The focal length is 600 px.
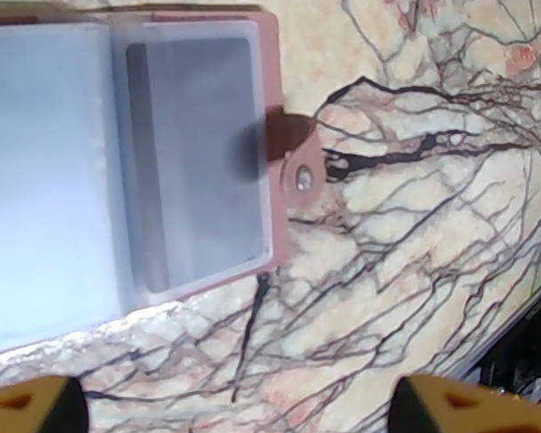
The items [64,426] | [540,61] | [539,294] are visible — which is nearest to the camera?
[64,426]

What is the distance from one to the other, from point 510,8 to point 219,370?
0.33 meters

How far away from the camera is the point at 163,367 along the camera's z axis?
0.733ft

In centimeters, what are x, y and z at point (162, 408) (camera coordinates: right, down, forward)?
(-4.2, 7.9, 22.6)

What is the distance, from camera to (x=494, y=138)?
38.8 cm

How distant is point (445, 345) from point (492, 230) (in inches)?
3.54

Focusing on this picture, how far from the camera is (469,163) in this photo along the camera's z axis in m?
0.36

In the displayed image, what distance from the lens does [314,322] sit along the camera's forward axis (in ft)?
0.92

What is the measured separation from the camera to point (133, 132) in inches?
7.28

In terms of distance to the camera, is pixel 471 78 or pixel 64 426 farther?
pixel 471 78

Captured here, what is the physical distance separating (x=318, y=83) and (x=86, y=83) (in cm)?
11.9

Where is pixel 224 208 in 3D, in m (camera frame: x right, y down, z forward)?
(-0.017, -0.003, 0.216)

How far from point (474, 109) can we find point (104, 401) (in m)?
0.28

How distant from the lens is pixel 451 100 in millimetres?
338

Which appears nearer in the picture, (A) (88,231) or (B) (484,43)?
(A) (88,231)

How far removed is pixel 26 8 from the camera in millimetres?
163

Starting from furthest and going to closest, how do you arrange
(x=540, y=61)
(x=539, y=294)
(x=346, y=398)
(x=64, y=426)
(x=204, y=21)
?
(x=539, y=294) → (x=540, y=61) → (x=346, y=398) → (x=204, y=21) → (x=64, y=426)

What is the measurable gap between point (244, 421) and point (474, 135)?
22.9 cm

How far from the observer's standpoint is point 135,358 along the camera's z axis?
214 mm

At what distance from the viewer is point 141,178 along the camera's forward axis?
0.19 m

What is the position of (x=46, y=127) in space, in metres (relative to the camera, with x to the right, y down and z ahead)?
(-0.065, -0.024, 0.161)

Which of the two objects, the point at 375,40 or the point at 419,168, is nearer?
the point at 375,40

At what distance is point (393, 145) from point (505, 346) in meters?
0.24
